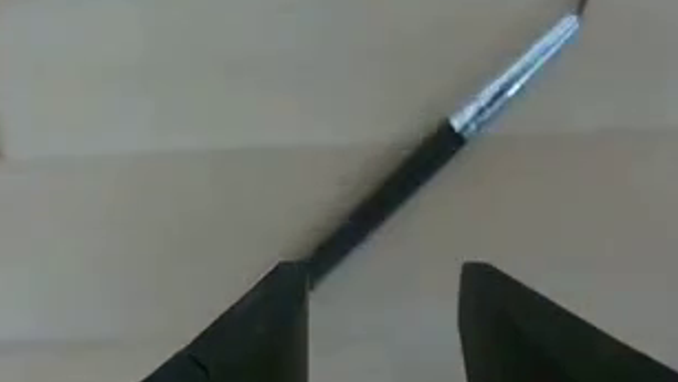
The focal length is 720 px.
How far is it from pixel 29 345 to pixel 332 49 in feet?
0.328

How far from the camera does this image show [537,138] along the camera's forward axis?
0.467 feet

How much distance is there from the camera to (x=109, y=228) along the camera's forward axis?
0.510ft

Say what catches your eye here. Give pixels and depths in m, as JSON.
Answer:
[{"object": "slim dark brush", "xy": [458, 138], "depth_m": 0.143}]

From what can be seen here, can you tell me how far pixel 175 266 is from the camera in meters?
0.158

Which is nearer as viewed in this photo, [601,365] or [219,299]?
[601,365]

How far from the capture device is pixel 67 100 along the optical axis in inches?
5.75

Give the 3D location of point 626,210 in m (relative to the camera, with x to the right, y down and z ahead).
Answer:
(0.058, 0.004, 0.147)

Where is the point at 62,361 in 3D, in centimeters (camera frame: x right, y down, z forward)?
(-6.5, 4.0, 16.8)

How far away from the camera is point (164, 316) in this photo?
162mm

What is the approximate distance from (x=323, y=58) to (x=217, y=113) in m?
0.025

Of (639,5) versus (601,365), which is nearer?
(601,365)

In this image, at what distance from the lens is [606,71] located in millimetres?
137

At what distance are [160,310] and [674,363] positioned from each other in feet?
0.372

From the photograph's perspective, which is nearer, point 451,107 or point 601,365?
point 601,365

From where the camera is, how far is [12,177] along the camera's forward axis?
0.153 metres

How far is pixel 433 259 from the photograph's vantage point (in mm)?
153

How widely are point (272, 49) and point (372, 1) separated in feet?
0.070
